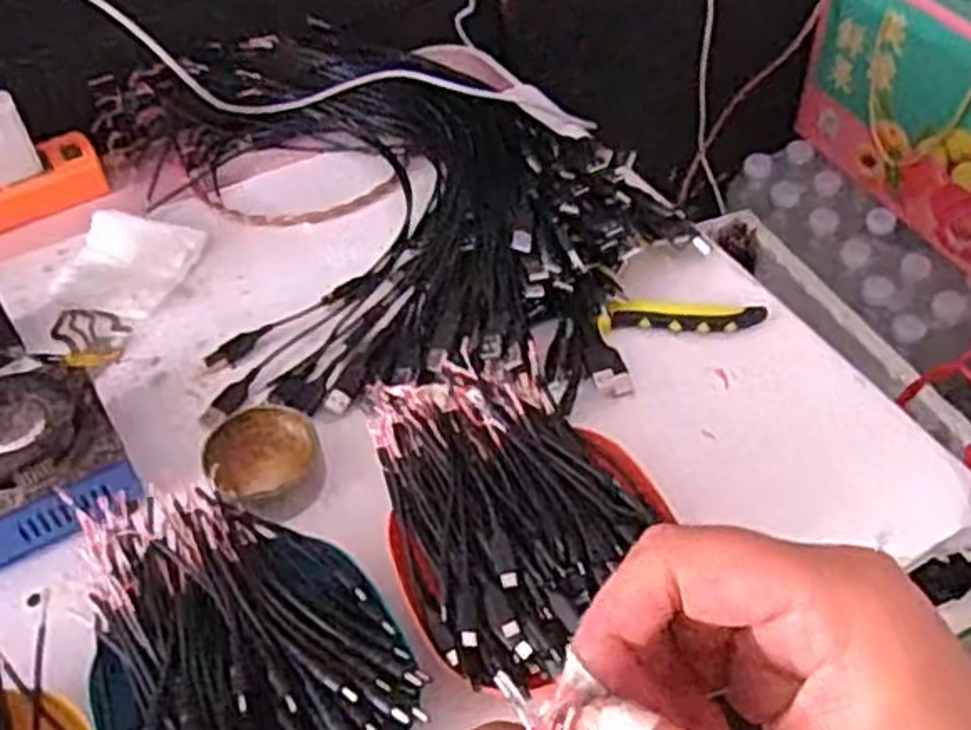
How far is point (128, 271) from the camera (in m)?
0.678
